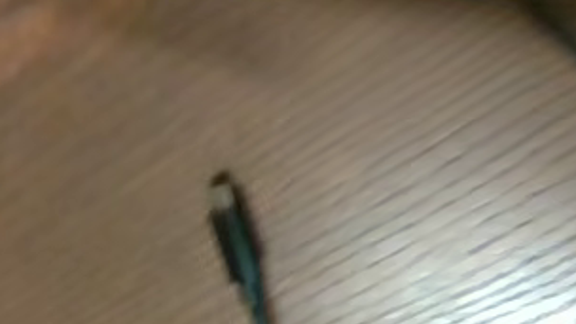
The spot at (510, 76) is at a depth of 163 mm.
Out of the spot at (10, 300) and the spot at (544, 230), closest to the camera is the spot at (544, 230).
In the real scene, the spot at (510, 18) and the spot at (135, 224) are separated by 126 mm, point to point.
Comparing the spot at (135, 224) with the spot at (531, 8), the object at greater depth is the spot at (135, 224).
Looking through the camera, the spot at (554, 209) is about 167 mm away.
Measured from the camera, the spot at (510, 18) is 160 mm away.
